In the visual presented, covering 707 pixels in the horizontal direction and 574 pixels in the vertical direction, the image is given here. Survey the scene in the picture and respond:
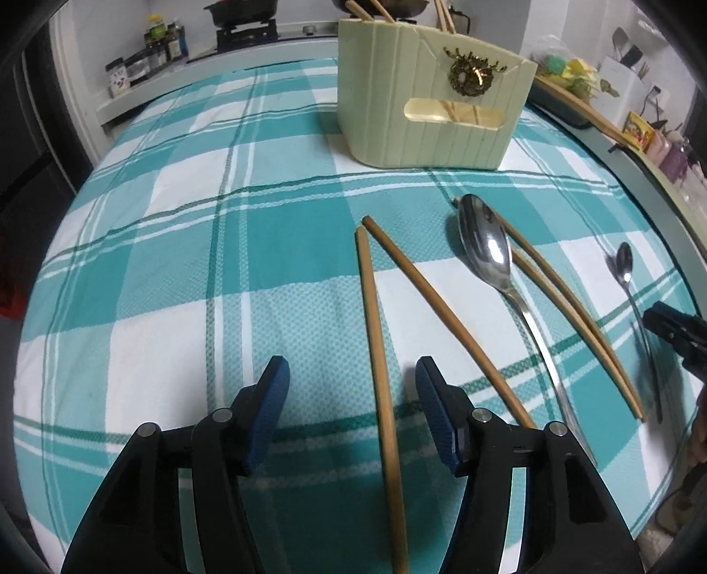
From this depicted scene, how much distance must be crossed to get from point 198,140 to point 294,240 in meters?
0.217

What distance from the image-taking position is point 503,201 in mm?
200

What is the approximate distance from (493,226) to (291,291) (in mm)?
129

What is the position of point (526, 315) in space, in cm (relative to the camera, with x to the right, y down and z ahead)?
(10.7, 1.4, 14.2)

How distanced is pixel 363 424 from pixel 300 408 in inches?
1.17

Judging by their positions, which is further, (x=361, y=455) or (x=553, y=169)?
(x=553, y=169)

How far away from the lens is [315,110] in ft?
0.903

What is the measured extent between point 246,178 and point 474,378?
0.713 ft

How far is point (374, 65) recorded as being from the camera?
13.6 cm

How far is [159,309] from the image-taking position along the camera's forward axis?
137 millimetres

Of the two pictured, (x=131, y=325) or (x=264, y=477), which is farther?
(x=131, y=325)

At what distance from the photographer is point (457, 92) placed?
151mm

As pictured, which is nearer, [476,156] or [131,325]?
[131,325]

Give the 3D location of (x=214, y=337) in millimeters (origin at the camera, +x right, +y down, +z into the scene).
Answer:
(-73, 24, 130)

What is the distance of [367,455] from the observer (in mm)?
105

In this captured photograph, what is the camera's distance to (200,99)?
0.338m

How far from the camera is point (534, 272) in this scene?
0.157m
